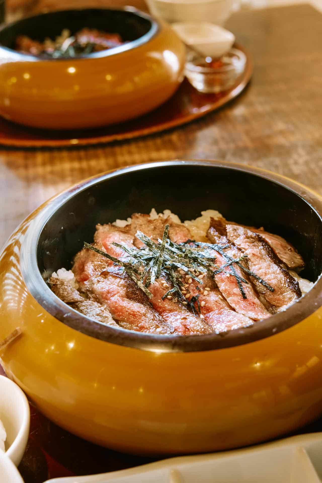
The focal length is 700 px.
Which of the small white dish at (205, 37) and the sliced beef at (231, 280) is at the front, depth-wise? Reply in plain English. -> the sliced beef
